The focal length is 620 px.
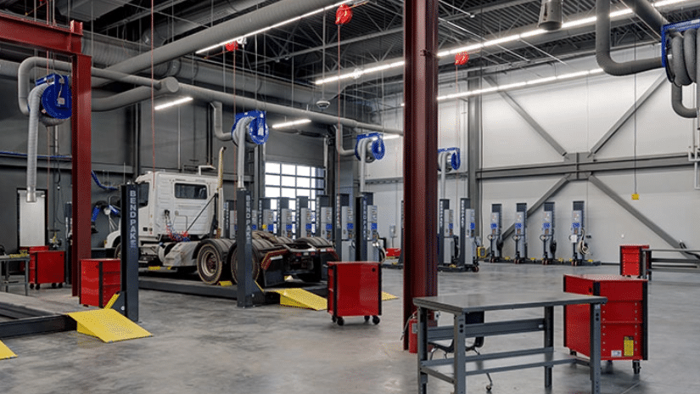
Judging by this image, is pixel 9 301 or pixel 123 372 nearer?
pixel 123 372

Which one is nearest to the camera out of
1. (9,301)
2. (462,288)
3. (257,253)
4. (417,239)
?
(417,239)

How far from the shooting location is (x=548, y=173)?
23.5 m

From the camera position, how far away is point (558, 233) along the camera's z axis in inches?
923

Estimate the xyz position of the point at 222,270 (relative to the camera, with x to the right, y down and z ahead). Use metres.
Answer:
(-2.57, 1.47, 12.34)

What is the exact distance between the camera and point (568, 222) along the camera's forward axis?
23.2m

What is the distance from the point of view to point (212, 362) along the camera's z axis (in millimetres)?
6517

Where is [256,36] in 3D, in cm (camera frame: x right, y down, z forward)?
(-300, -514, 1934)

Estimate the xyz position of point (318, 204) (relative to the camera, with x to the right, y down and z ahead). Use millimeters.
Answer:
(-1078, 226, 20618)

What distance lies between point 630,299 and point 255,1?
1199cm

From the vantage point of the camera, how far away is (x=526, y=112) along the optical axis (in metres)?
24.0

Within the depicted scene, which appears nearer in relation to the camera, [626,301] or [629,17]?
[626,301]

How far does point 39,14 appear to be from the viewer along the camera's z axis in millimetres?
16233

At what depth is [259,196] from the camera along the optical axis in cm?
1868

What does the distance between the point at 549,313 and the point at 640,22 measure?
15994 millimetres

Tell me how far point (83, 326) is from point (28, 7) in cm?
1206

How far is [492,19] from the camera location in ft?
62.5

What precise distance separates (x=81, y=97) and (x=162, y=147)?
9.68 meters

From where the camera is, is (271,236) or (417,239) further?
(271,236)

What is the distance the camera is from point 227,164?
22.2 metres

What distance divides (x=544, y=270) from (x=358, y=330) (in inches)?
506

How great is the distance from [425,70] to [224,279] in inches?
273

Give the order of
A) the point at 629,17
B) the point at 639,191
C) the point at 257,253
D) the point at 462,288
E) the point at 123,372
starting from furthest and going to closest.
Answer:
1. the point at 639,191
2. the point at 629,17
3. the point at 462,288
4. the point at 257,253
5. the point at 123,372
